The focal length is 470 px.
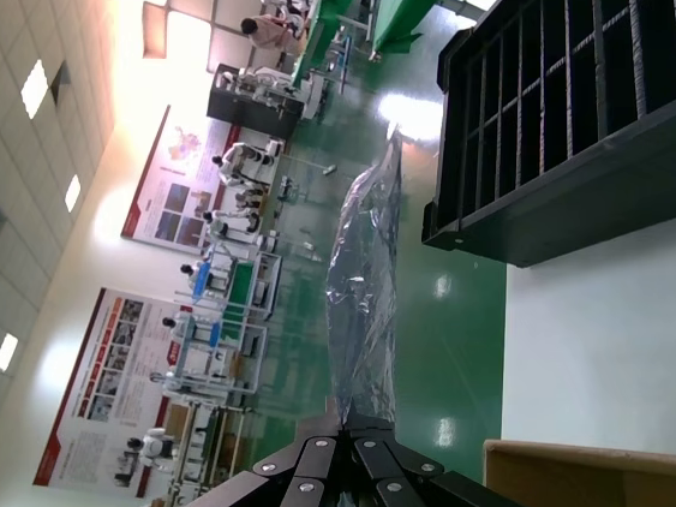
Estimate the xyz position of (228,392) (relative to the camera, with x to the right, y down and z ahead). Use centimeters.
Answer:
(-157.0, 198.8, 676.7)

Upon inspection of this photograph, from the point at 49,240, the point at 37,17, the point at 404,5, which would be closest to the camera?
the point at 404,5

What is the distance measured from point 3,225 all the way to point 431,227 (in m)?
6.294

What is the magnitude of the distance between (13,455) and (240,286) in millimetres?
4082

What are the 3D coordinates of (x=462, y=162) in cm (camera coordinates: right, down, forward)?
(17.5, -12.7, 66.3)

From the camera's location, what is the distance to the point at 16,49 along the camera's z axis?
4.728m

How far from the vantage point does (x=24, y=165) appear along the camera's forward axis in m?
5.545

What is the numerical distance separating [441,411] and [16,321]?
21.613 feet

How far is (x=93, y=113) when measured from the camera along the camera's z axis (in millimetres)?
7273

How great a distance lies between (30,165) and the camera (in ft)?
18.636

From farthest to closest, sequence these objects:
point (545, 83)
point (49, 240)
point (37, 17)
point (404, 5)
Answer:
point (49, 240)
point (37, 17)
point (404, 5)
point (545, 83)

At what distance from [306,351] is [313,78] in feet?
12.857

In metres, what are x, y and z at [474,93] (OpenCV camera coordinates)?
(0.201, -0.236, 0.691)

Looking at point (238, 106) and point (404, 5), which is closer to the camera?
point (404, 5)

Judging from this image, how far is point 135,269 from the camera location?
25.776 feet

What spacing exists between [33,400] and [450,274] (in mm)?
7196

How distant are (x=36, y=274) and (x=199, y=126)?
3.843 meters

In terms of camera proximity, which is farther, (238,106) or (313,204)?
(238,106)

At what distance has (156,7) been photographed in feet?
26.772

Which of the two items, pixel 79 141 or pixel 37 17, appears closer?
pixel 37 17

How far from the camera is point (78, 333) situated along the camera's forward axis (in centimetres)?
734.5

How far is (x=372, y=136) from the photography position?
4.243 m

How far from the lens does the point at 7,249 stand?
5657 millimetres
